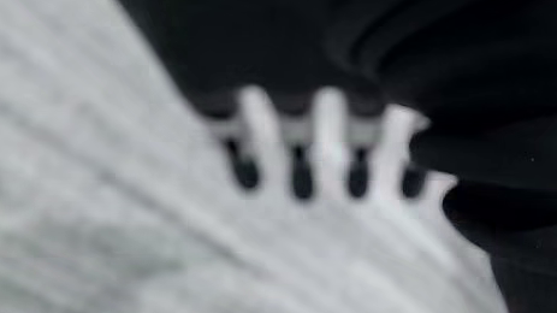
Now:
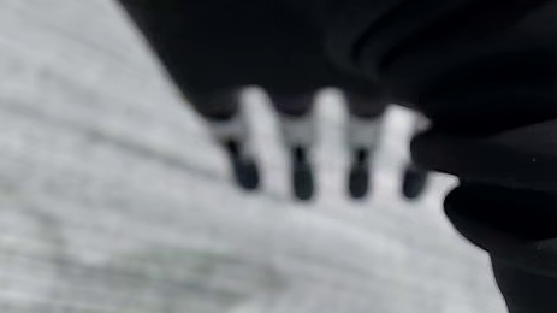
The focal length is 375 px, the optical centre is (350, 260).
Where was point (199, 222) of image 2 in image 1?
[174, 281]
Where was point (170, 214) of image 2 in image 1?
[149, 269]
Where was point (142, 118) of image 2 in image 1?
[160, 169]
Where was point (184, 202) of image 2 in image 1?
[167, 259]
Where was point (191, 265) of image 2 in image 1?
out of view
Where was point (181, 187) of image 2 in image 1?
[170, 243]
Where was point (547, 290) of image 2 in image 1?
on the gripper
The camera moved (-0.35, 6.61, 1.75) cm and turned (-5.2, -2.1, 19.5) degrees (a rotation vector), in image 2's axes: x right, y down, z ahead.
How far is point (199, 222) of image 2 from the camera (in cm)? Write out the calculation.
Match in image 1: (174, 281)
Lens distortion: small
With the camera's turn undone = (174, 281) rotated by (5.2, 2.1, -19.5) degrees = (202, 301)
Disparity in y = 301 - 222 = 79 px
Pixels from centre = 301 - 260 = 41 px
Depth = (focal length * move down - pixels from centre * move ahead) / disparity = (375 * 6.61 - 41 * 1.75) / 79 = (2478.75 - 71.75) / 79 = 2407 / 79 = 30.5 cm
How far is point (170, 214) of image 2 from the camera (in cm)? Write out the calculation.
Match in image 1: (149, 269)
Lens distortion: small
With the camera's turn undone = (149, 269) rotated by (5.2, 2.1, -19.5) degrees = (176, 299)
Disparity in y = 299 - 214 = 85 px
Pixels from centre = 299 - 260 = 39 px
Depth = (focal length * move down - pixels from centre * move ahead) / disparity = (375 * 6.61 - 39 * 1.75) / 85 = (2478.75 - 68.25) / 85 = 2410.5 / 85 = 28.4 cm
